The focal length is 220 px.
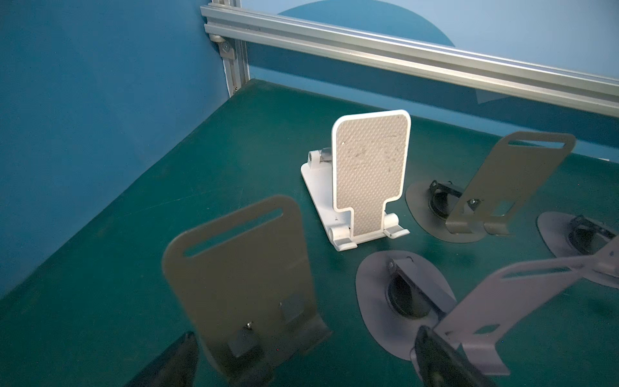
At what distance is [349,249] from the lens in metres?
0.200

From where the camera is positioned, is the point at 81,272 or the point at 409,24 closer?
the point at 81,272

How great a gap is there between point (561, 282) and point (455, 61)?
281 mm

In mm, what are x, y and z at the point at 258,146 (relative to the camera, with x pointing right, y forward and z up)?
(-60, 279, 81)

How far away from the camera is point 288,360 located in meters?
0.145

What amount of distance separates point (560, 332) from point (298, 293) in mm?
218

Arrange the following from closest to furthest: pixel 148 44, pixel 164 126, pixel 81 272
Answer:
pixel 81 272 → pixel 148 44 → pixel 164 126

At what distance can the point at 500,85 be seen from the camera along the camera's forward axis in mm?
268

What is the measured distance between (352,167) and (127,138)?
0.866ft

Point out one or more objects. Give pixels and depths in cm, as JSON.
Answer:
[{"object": "grey stands", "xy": [241, 267], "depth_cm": 9.6}]

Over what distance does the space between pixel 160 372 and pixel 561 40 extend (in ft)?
1.550

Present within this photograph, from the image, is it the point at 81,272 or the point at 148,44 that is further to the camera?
the point at 148,44

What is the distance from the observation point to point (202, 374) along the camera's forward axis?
0.138 m

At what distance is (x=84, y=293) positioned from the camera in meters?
0.161

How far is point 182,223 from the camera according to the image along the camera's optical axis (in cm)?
20.2

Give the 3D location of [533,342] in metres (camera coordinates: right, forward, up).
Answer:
(0.175, 0.165, -0.091)

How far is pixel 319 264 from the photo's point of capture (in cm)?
18.9

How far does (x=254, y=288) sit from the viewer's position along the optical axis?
0.104 meters
